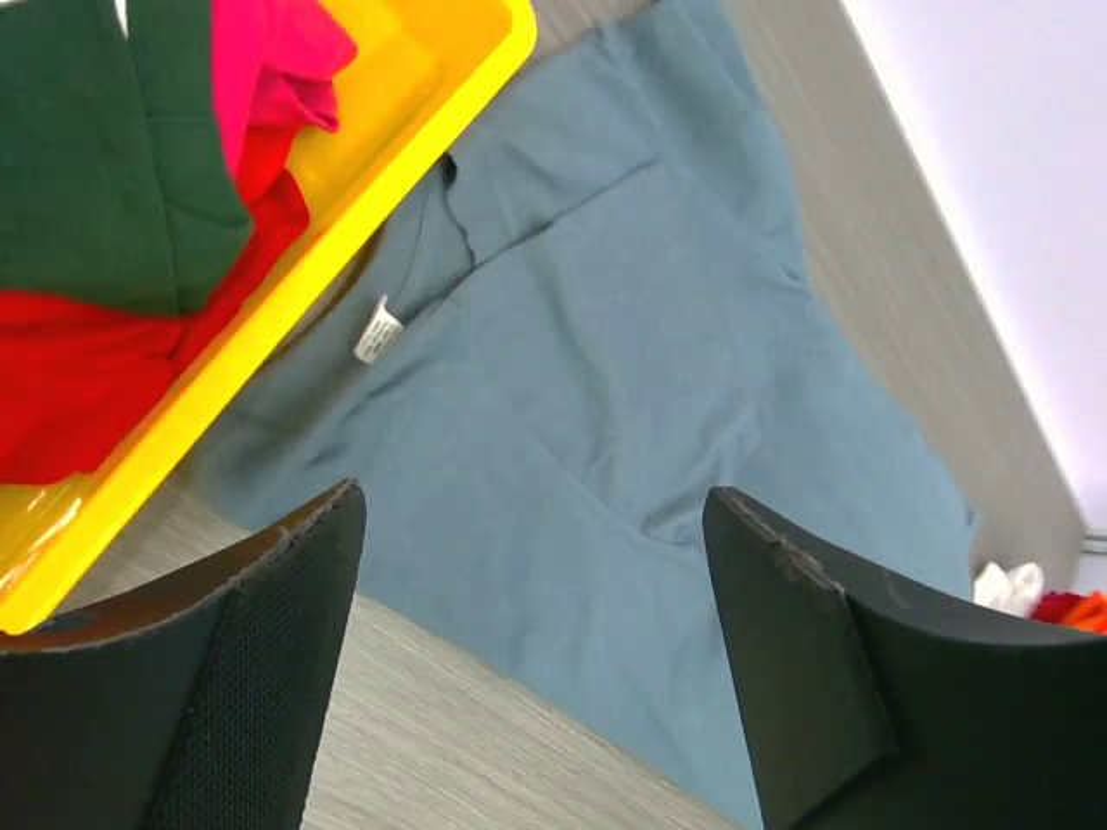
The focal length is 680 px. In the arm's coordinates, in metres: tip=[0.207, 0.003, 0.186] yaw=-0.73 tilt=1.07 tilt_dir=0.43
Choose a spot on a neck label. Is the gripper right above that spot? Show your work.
Neck label: at (376, 329)
Going straight down, the gripper lands at: (301, 482)
Offset right in the image ≈ 0.031 m
Offset up in the image ≈ 0.068 m
Image right, in the arm's axes = (cos(yaw), sin(yaw)) = (cos(-0.73), sin(-0.73)) = (0.745, -0.667)
Image up, in the arm's axes = (-sin(yaw), cos(yaw)) = (0.667, 0.745)
Move = offset right × image right + offset up × image up = 0.031 × (0.745, -0.667) + 0.068 × (0.667, 0.745) = (0.068, 0.030) m
New position = tip + move = (0.207, 0.003) + (0.068, 0.030) = (0.275, 0.033) m
Length of the move = √(0.068² + 0.030²) = 0.074 m
Lined up (within 0.02 m)? 0.074 ≥ 0.02, so no
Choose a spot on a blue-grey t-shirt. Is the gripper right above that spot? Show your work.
Blue-grey t-shirt: at (675, 398)
Going straight down, the gripper lands at: (301, 482)
Offset right in the image ≈ 0.227 m
Offset up in the image ≈ 0.048 m
Image right, in the arm's axes = (cos(yaw), sin(yaw)) = (cos(-0.73), sin(-0.73)) = (0.745, -0.667)
Image up, in the arm's axes = (-sin(yaw), cos(yaw)) = (0.667, 0.745)
Move = offset right × image right + offset up × image up = 0.227 × (0.745, -0.667) + 0.048 × (0.667, 0.745) = (0.201, -0.116) m
New position = tip + move = (0.207, 0.003) + (0.201, -0.116) = (0.408, -0.113) m
Length of the move = √(0.201² + (-0.116)²) = 0.232 m
Lined up (within 0.02 m)? 0.232 ≥ 0.02, so no
